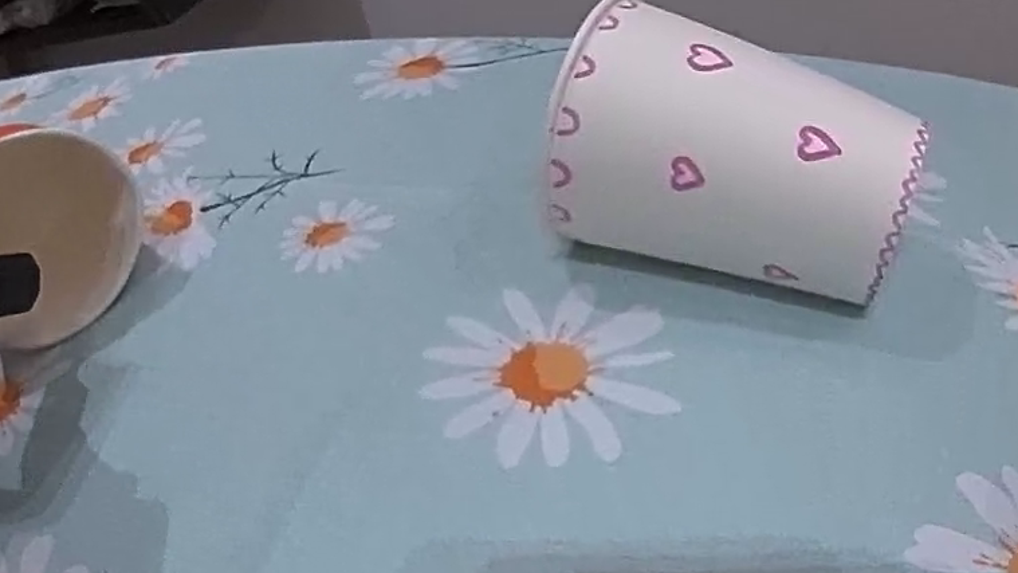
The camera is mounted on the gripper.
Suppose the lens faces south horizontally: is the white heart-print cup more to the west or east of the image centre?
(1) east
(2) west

(2)

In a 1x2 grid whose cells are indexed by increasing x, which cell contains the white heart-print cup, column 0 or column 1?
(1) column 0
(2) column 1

(2)

